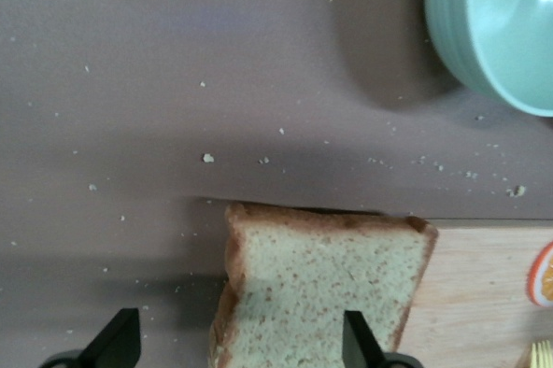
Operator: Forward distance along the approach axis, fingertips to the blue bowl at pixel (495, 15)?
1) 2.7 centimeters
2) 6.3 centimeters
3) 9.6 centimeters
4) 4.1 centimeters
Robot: 4)
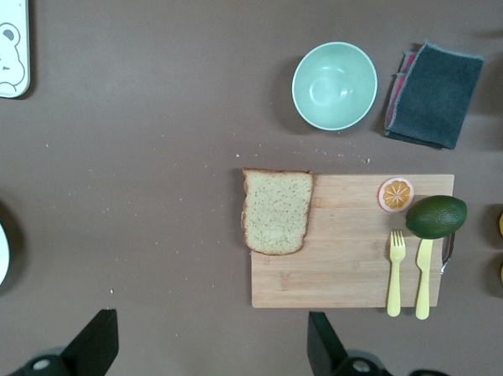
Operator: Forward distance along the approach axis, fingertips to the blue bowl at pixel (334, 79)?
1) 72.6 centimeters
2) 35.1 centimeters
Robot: 2)
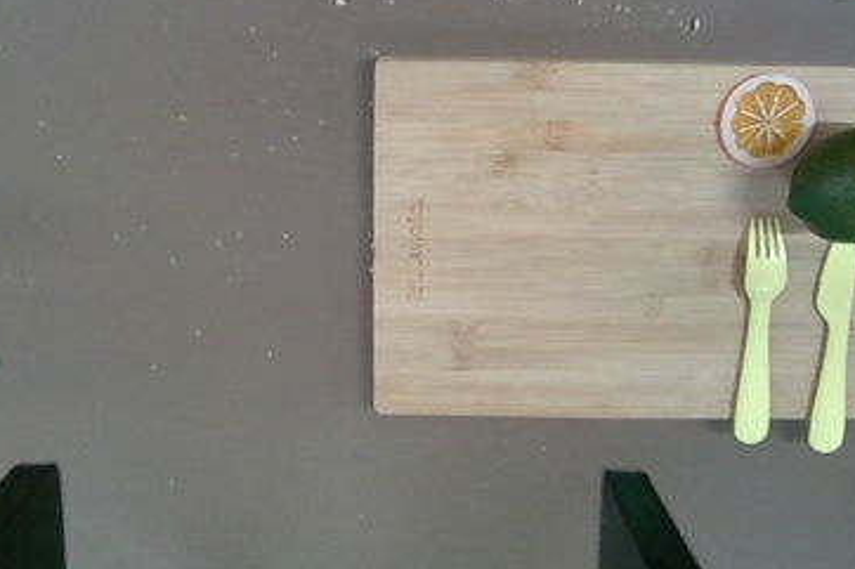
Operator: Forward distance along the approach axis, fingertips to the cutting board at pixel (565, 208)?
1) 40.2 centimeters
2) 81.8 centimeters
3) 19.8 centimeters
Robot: 1)
